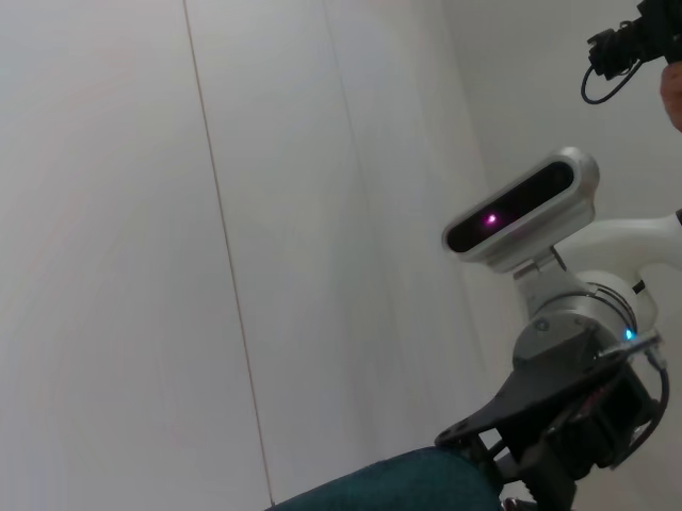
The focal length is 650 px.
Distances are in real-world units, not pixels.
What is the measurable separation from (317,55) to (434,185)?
392mm

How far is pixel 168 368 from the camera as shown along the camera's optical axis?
1.899 feet

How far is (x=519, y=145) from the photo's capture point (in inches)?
62.52

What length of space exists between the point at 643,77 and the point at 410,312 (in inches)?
34.30

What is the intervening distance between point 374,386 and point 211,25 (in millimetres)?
505

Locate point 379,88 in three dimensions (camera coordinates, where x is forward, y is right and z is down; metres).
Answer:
(1.192, 0.084, -0.311)

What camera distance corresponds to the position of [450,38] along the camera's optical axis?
66.70 inches

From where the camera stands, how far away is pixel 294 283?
0.780 m

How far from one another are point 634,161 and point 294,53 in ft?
2.909

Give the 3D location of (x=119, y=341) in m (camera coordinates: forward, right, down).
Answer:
(0.542, -0.177, 0.069)

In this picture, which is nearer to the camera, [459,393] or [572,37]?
[459,393]

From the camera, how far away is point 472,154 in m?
1.561

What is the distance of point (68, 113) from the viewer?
1.857ft

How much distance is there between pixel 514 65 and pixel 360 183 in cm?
82.0

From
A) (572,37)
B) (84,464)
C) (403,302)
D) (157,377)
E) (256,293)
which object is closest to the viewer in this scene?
(84,464)

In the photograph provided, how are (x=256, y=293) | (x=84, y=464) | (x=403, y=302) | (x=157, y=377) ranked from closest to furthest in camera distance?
(x=84, y=464), (x=157, y=377), (x=256, y=293), (x=403, y=302)

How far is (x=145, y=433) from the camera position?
1.768 ft

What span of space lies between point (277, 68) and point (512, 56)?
931 mm

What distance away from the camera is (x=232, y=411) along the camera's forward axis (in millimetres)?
632

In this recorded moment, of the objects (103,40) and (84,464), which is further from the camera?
(103,40)

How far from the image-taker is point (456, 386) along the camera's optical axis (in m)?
1.097

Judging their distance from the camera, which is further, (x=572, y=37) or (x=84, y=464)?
(x=572, y=37)

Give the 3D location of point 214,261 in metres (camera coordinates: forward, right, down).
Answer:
(0.669, -0.123, 0.003)
